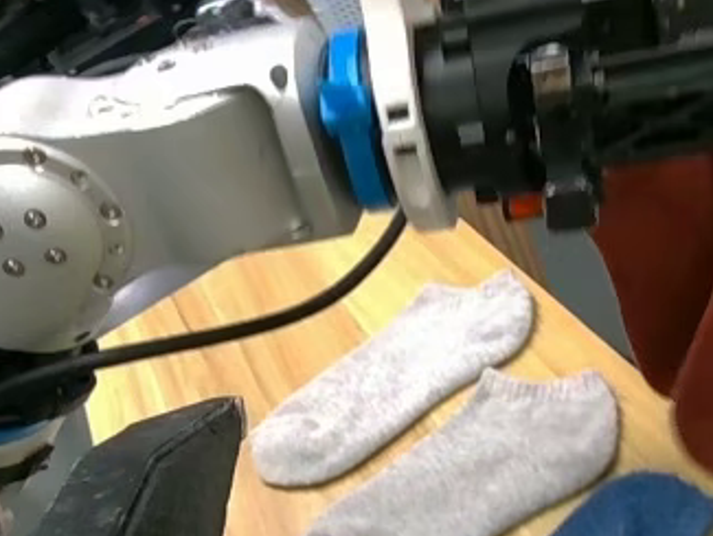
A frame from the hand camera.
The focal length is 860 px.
<question>How far is the spot at pixel (428, 313) from me, looking through this camera? (Unit: millimetres)</question>
<answer>~524 mm.</answer>
<question>Which is further off, the spot at pixel (82, 117) or the spot at pixel (174, 462)?</question>
<answer>The spot at pixel (82, 117).</answer>
<question>Estimate the distance that separates the spot at pixel (82, 117) and the spot at pixel (270, 139). (Unit: millimetres)</question>
<answer>~47 mm.</answer>
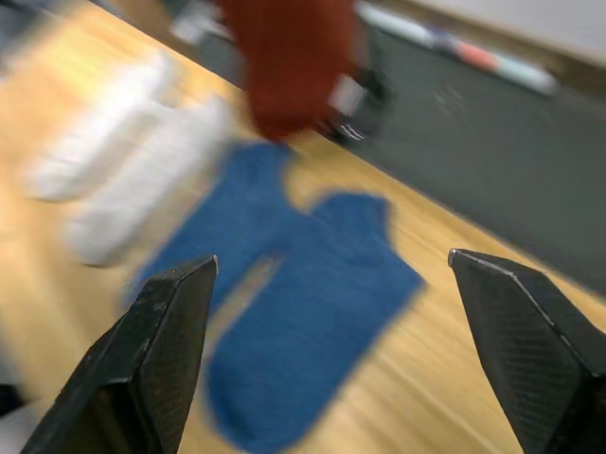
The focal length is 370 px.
<question>How far is the spot at pixel (344, 295) from me, looking through this camera? (Unit: millimetres)</question>
<answer>~234 mm.</answer>
<question>Which is further off, the spot at pixel (526, 313) or the blue socks seen at (313, 293)?</question>
<answer>The blue socks seen at (313, 293).</answer>
<question>Estimate the distance that separates the spot at pixel (171, 136) and the blue socks seen at (313, 293). (Unit: millimetres)</question>
<answer>~195 mm.</answer>
